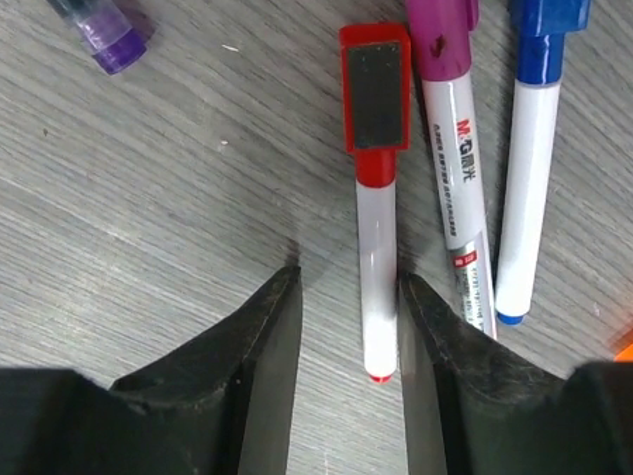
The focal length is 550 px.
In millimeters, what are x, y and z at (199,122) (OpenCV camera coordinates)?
(-26, -25, 123)

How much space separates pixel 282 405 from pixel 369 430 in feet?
0.320

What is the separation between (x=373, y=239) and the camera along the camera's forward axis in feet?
0.438

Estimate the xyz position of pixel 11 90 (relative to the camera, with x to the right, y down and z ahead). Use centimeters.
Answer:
(-6.4, -3.1, 11.8)

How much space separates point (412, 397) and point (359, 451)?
109 millimetres

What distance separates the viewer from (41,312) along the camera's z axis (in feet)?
0.521

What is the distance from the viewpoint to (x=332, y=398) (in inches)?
7.26

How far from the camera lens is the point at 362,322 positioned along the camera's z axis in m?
0.154

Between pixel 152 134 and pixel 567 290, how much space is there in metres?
0.119

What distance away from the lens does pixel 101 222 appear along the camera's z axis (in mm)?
139

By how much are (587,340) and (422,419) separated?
0.333 ft

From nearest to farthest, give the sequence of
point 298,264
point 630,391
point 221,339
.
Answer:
point 630,391
point 221,339
point 298,264

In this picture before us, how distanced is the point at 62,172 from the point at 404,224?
3.24 inches

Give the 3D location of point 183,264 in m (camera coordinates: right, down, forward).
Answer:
(-0.035, 0.007, 0.148)

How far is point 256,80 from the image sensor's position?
0.116m

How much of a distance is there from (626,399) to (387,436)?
0.177 metres

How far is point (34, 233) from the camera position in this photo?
0.465 ft

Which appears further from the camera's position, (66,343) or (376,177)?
(66,343)

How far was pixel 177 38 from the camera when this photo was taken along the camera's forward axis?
0.364 ft

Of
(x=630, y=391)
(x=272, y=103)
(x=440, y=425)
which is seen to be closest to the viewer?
(x=630, y=391)

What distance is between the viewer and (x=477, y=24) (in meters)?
0.108

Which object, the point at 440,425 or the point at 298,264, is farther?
the point at 298,264

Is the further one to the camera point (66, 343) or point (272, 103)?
point (66, 343)
